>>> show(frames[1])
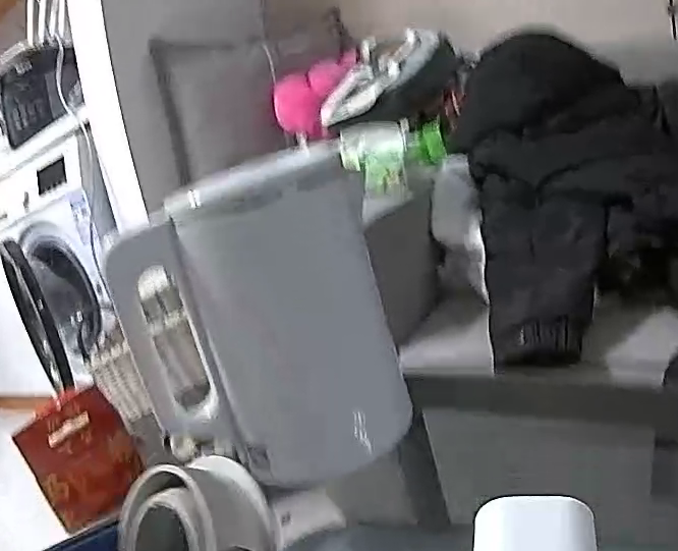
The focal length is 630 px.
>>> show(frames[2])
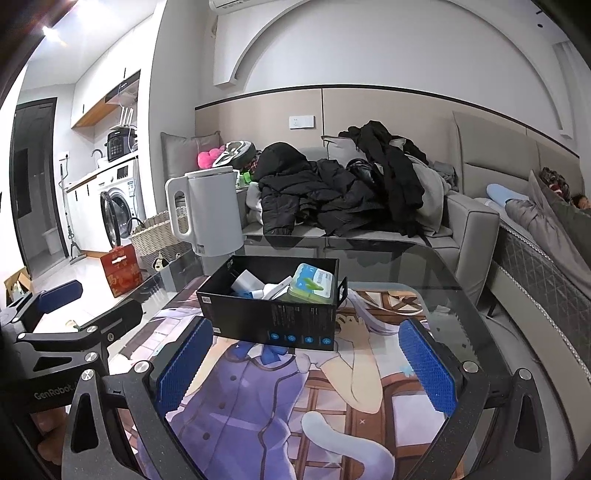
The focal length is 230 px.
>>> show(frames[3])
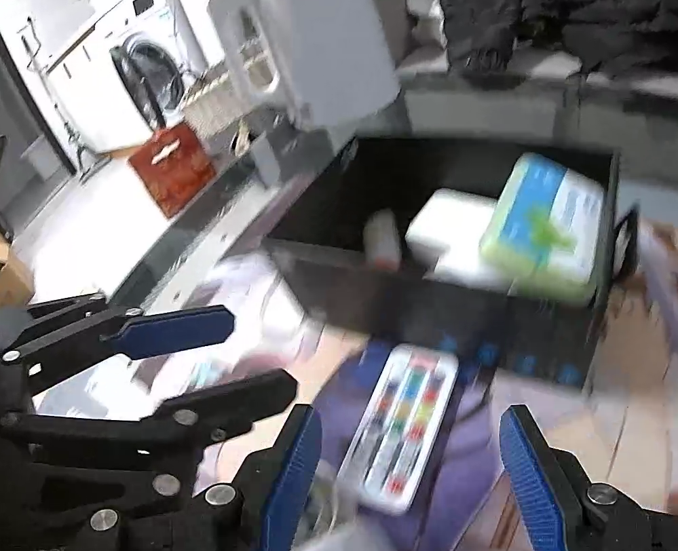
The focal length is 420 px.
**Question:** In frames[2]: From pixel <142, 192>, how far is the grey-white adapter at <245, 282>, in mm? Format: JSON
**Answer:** {"answer_mm": 1389}

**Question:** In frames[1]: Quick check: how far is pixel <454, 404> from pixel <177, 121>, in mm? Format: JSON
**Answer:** {"answer_mm": 1092}

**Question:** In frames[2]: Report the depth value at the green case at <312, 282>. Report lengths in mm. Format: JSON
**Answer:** {"answer_mm": 271}

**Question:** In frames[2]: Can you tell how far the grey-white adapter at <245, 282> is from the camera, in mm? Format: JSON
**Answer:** {"answer_mm": 333}

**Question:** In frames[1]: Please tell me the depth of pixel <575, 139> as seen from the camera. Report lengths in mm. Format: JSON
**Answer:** {"answer_mm": 917}

